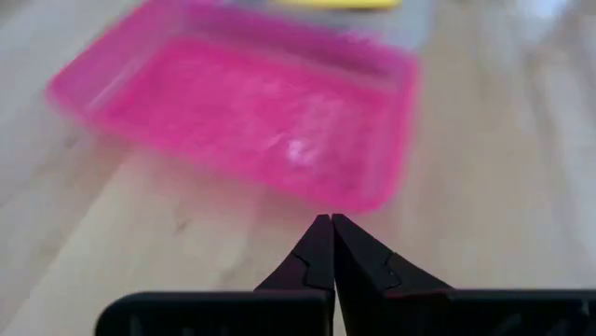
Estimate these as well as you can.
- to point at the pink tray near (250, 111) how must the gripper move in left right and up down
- Left 50mm and up 18mm
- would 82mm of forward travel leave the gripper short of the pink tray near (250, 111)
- Yes
